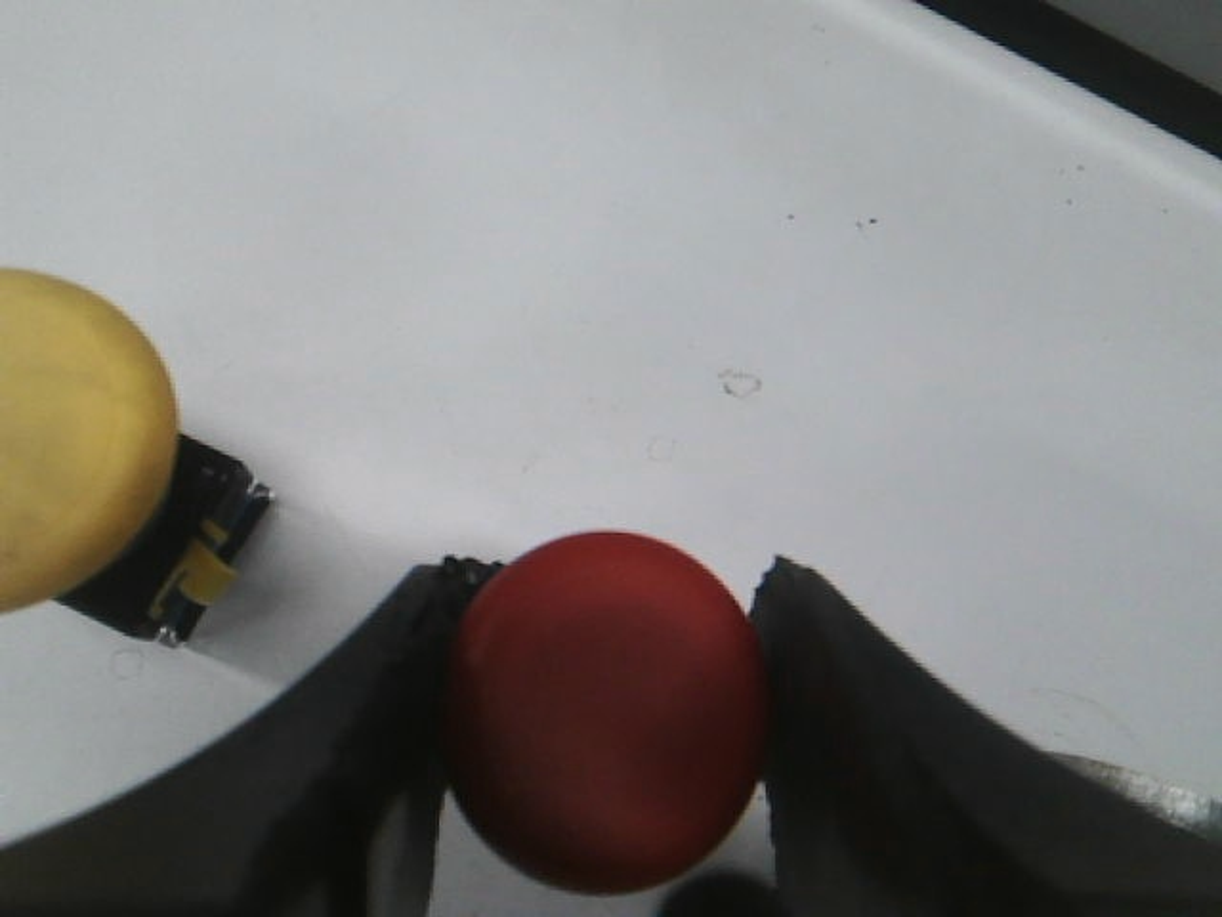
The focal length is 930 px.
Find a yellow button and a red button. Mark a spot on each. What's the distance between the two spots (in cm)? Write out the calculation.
Yellow button: at (86, 396), depth ≈ 10.2 cm
Red button: at (608, 696), depth ≈ 10.2 cm
Offset across the image ≈ 6.5 cm
Depth offset = 10.2 - 10.2 = 0.0 cm
Distance = √(offset across the image² + depth offset²) = √(6.5² + 0.0²) = 6.5 cm
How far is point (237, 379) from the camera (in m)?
0.180
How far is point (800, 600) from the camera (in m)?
0.110
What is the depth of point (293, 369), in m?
0.183
